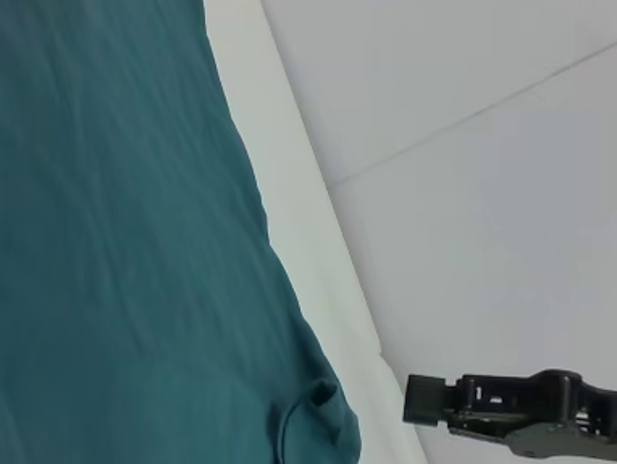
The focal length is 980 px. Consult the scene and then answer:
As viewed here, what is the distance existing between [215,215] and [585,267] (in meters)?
0.420

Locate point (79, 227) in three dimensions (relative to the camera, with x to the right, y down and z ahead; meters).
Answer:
(-0.096, -0.002, 0.410)

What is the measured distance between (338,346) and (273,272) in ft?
0.456

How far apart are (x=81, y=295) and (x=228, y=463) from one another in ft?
0.375

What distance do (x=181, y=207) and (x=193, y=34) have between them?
23.3cm

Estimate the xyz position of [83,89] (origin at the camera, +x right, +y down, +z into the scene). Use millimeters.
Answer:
(-111, -70, 487)

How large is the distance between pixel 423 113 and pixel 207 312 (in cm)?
55.3

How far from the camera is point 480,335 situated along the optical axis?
91.0cm

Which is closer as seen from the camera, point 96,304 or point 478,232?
point 96,304

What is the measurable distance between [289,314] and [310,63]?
1.683 ft

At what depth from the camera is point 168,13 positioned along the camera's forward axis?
2.305 ft

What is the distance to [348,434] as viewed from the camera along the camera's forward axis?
592 mm

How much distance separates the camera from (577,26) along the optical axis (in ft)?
3.157

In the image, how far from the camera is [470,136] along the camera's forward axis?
97.8cm

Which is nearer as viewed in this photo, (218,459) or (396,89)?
(218,459)

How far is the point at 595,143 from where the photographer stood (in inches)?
36.11

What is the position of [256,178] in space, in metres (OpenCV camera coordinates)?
(-0.038, -0.038, 0.706)

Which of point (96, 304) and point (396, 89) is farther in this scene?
point (396, 89)

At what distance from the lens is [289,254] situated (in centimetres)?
75.0

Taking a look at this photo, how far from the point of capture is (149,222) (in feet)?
1.603

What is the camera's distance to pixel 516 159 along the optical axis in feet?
3.114

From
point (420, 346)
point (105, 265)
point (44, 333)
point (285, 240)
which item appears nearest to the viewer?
point (44, 333)

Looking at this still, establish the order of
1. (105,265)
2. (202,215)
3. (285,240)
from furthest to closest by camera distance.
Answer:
(285,240) → (202,215) → (105,265)
